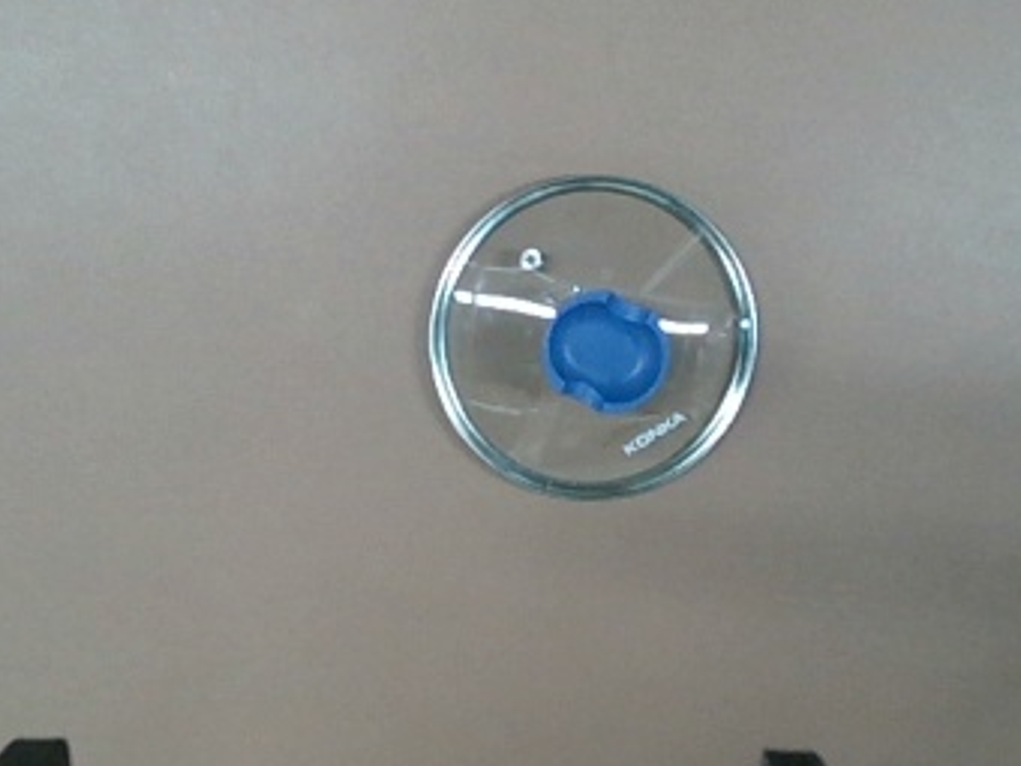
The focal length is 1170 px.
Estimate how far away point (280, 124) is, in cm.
60.1
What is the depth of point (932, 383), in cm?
63.3
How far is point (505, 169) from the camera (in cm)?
60.9
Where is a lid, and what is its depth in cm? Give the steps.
Pixel: (590, 331)
Edge pixels: (430, 337), (755, 337)
Span in the image = 755 − 430 = 325 px
Real span ≈ 17.3 cm
Depth = focal length × real span / span in the image = 1170 × 17.3 / 325 = 62.3 cm
